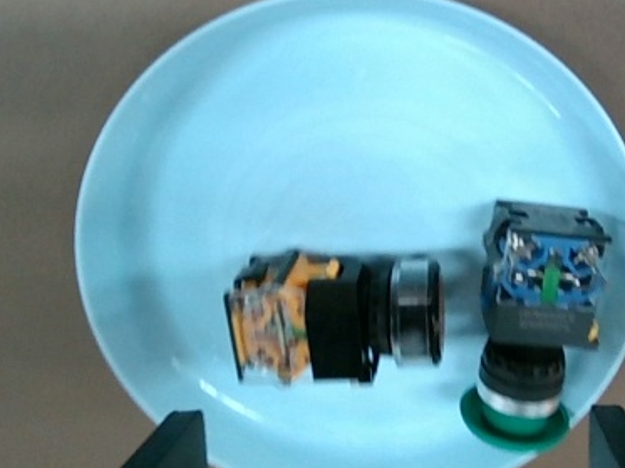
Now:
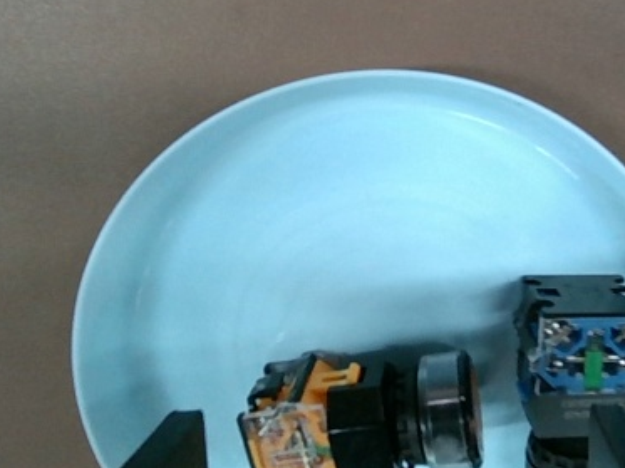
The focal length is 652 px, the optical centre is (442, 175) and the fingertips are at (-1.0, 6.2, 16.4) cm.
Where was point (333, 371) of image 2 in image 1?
[315, 265]
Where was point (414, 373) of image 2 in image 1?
[388, 274]
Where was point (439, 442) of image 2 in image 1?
[405, 334]
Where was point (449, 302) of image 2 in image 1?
[427, 216]
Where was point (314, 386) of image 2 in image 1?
[295, 276]
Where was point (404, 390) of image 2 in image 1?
[378, 288]
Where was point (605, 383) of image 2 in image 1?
[560, 299]
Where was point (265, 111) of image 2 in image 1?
[274, 16]
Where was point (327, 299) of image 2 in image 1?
[314, 203]
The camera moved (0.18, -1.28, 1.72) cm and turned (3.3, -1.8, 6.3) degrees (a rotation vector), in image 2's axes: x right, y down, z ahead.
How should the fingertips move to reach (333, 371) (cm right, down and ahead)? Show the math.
Match in image 1: (315, 265)
Lens distortion: small
Corrected for the turn = (315, 265) rotated by (-3.3, 1.8, -6.3) degrees = (348, 315)
Parallax in y = 315 − 371 = -56 px
Pixels from centre = 315 − 175 = 140 px
Depth = (focal length × move down − pixels from centre × move ahead) / parallax = (652 × (-1.28) − 140 × 1.72) / (-56) = (-834.56 − 240.8) / (-56) = -1075.36 / (-56) = 19.2 cm
Right of the camera = (x − centre x) × depth / focal length = (333 − 442) × 19.2 / 652 = -3.2 cm
Down from the camera = (y − centre y) × depth / focal length = (371 − 175) × 19.2 / 652 = 5.8 cm
Offset = (right, down, depth) − fingertips = (-3.2, 5.8, 19.2) − (-1.0, 6.2, 16.4) = (-2.2, -0.4, 2.8) cm
Would closing now pinch that exact spot? no
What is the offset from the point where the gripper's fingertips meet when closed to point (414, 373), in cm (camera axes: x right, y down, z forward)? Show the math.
Match in image 1: (388, 274)
Lens distortion: small
Corrected for the turn = (388, 274) rotated by (-3.3, 1.8, -6.3) degrees = (421, 317)
Parallax in y = 317 − 373 = -56 px
Pixels from centre = 317 − 175 = 142 px
Depth = (focal length × move down − pixels from centre × move ahead) / parallax = (652 × (-1.28) − 142 × 1.72) / (-56) = (-834.56 − 244.24) / (-56) = -1078.8 / (-56) = 19.3 cm
Right of the camera = (x − centre x) × depth / focal length = (414 − 442) × 19.3 / 652 = -0.8 cm
Down from the camera = (y − centre y) × depth / focal length = (373 − 175) × 19.3 / 652 = 5.9 cm
Offset = (right, down, depth) − fingertips = (-0.8, 5.9, 19.3) − (-1.0, 6.2, 16.4) = (0.2, -0.3, 2.9) cm
Would closing now pinch that exact spot? no
